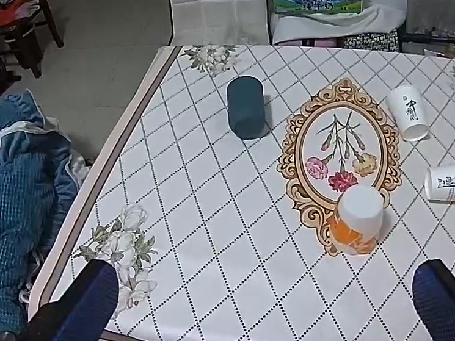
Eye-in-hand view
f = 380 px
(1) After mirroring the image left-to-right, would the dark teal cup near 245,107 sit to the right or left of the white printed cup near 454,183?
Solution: right
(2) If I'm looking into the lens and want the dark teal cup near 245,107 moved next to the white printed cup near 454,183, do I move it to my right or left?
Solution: left
